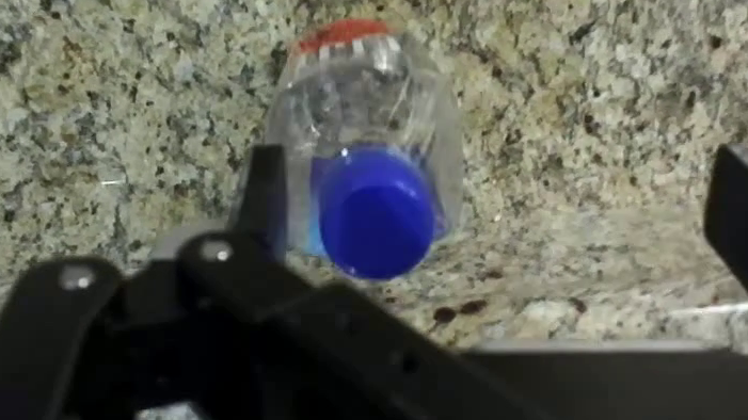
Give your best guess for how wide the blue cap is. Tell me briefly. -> About 0.029 metres.
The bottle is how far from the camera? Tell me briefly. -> The depth is 0.234 metres.
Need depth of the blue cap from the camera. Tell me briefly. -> 0.197 metres from the camera.
